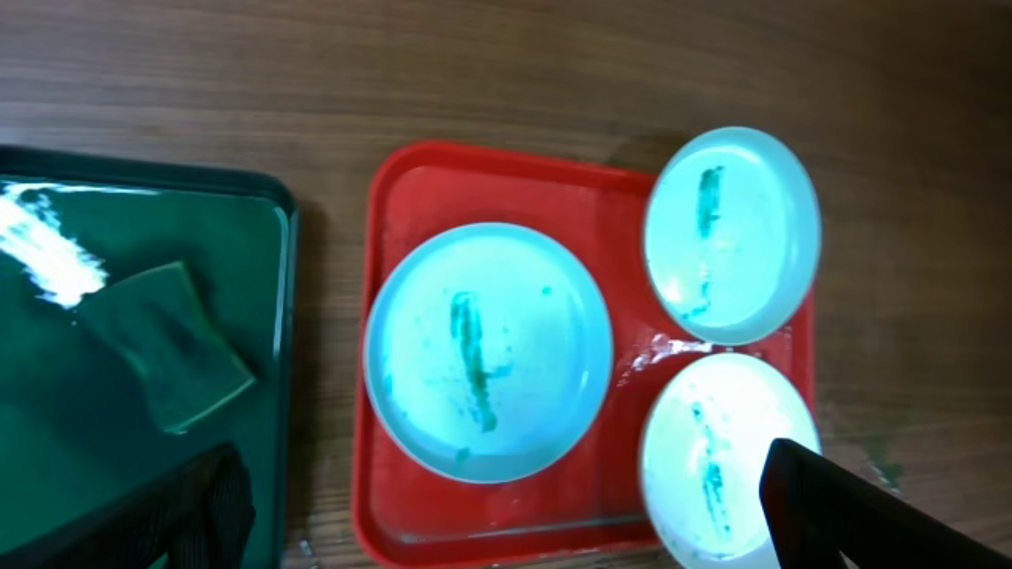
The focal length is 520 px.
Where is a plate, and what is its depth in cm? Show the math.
Position in the image: (486, 348)
Edge pixels: (487, 223), (487, 482)
Size in pixels = 482 − 223 = 259 px
Physical size ≈ 18.5 cm
Depth = focal length × physical size / size in pixels = 520 × 18.5 / 259 = 37.1 cm
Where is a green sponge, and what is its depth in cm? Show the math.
Position in the image: (143, 315)
Edge pixels: (124, 280), (212, 409)
Size in pixels = √((212 − 124)² + (409 − 280)²) = 156 px
Physical size ≈ 9.5 cm
Depth = focal length × physical size / size in pixels = 520 × 9.5 / 156 = 31.7 cm
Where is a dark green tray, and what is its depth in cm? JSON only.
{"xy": [209, 218], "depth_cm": 32.7}
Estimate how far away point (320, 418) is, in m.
0.34
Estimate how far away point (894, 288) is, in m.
0.54
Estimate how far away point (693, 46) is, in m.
0.47
